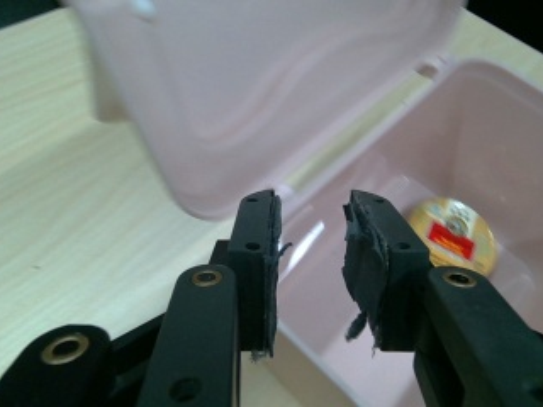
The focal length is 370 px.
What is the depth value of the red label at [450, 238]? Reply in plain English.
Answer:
I'd estimate 27.5 centimetres.
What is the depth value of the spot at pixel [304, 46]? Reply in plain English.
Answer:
I'd estimate 18.0 centimetres.
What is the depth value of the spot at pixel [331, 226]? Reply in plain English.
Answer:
I'd estimate 29.5 centimetres.
